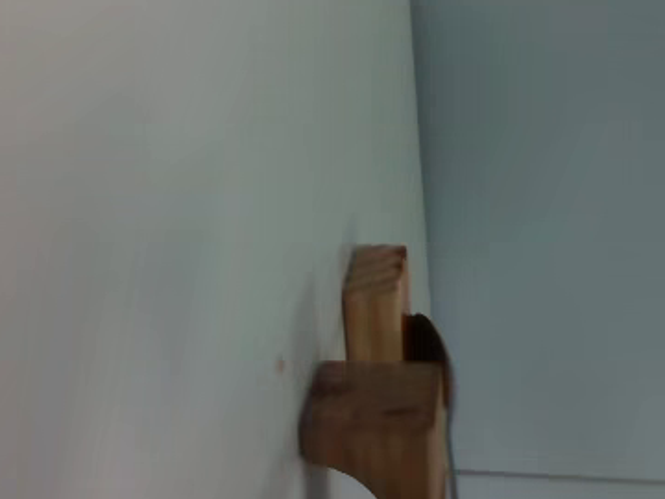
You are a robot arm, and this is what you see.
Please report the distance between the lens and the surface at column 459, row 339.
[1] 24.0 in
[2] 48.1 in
[1] 24.0 in
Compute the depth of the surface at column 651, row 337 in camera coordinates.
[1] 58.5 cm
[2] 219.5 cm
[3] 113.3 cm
[1] 58.5 cm
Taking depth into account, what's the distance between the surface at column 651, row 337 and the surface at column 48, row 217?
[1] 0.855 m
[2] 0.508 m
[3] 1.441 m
[2] 0.508 m
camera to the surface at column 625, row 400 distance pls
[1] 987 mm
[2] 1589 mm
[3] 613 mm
[3] 613 mm
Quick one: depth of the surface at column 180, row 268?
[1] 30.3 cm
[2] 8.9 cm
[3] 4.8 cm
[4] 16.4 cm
[4] 16.4 cm
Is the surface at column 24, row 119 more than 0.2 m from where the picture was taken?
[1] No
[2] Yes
[1] No
